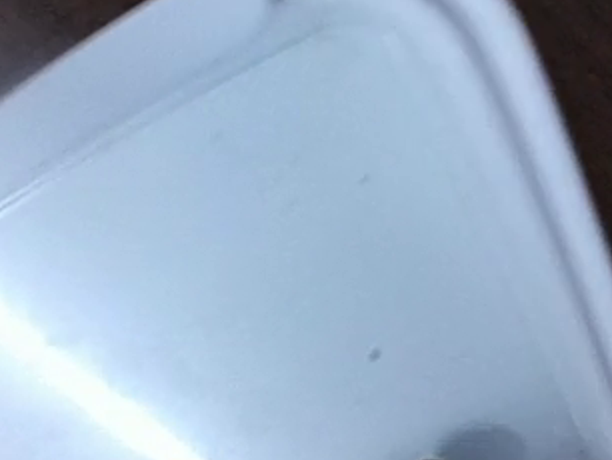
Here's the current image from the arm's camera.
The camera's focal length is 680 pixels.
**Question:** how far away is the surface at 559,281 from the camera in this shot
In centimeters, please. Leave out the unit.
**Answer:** 8.4

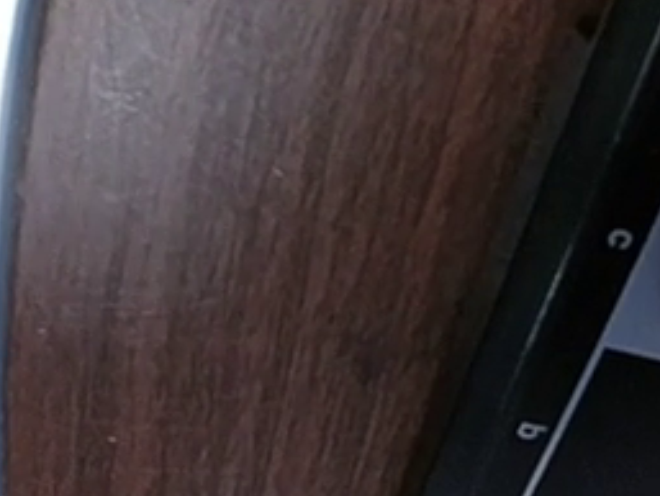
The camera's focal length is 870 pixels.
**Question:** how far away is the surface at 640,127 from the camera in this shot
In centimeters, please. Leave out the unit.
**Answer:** 9.2

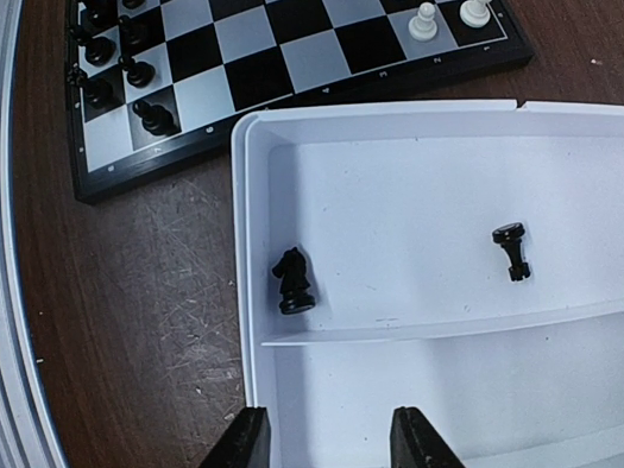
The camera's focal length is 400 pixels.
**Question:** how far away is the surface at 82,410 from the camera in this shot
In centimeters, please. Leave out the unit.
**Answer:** 21.4

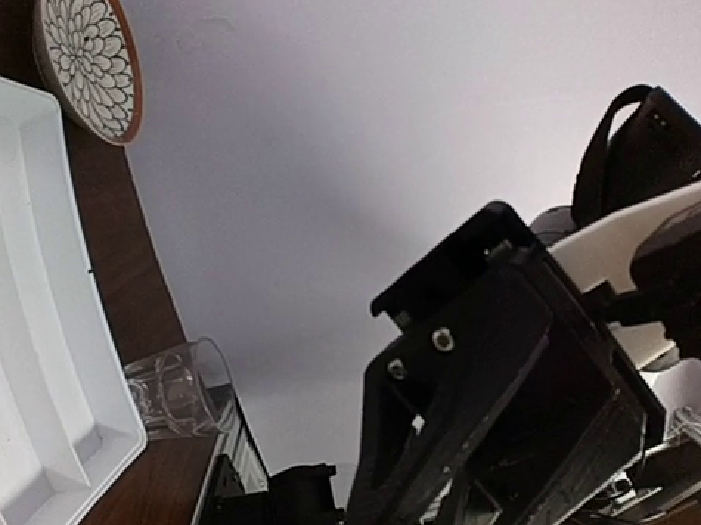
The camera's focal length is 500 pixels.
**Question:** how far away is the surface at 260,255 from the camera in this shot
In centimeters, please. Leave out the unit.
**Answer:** 62.2

